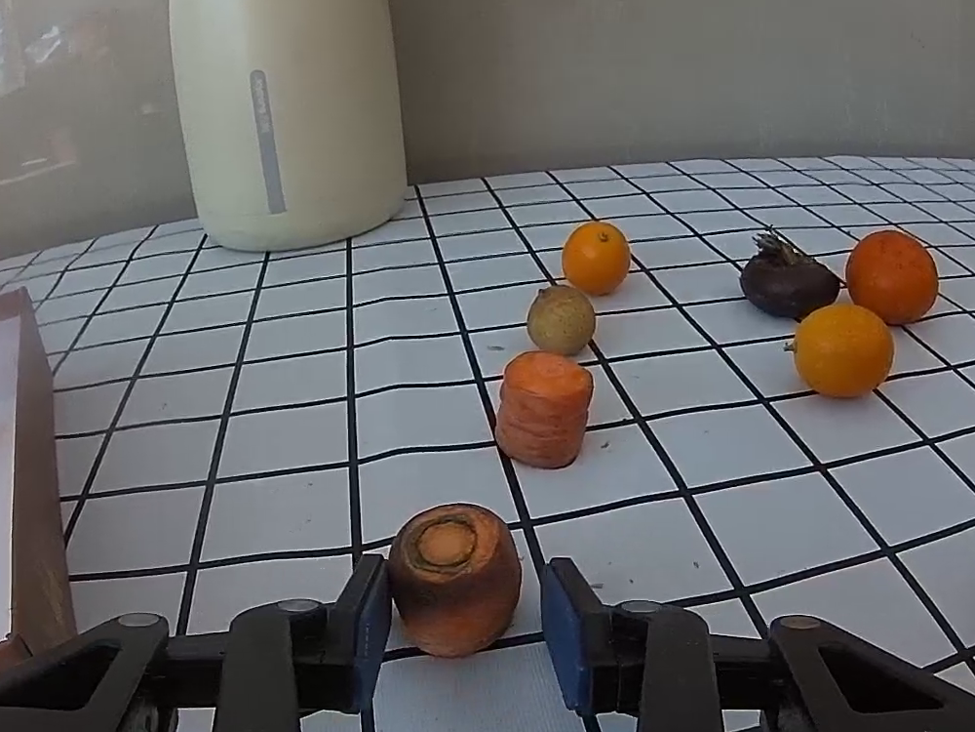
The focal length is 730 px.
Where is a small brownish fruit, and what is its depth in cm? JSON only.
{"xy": [455, 578], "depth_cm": 14.2}
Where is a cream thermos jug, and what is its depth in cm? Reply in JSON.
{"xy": [282, 36], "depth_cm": 34.3}
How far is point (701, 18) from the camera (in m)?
0.49
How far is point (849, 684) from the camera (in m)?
0.08
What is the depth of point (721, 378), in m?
0.26
